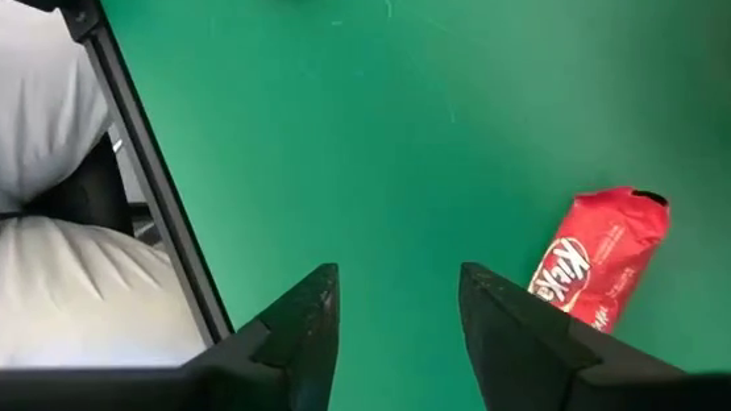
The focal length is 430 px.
What is the depth value of the spot at <642, 307>? A rough figure will do.
Answer:
Somewhere near 170 mm.
Camera-to-red Kit Kat packet near <597, 260> range? A rough figure will do.
Answer:
The camera is 156 mm from the red Kit Kat packet near <597, 260>.
camera to the spot at <696, 340> distance pls
A rough figure will do.
Answer:
Roughly 165 mm.
Work out how far the spot at <686, 12> is from the red Kit Kat packet near <597, 260>. A rough figure will do.
Answer:
I'd say 99 mm.
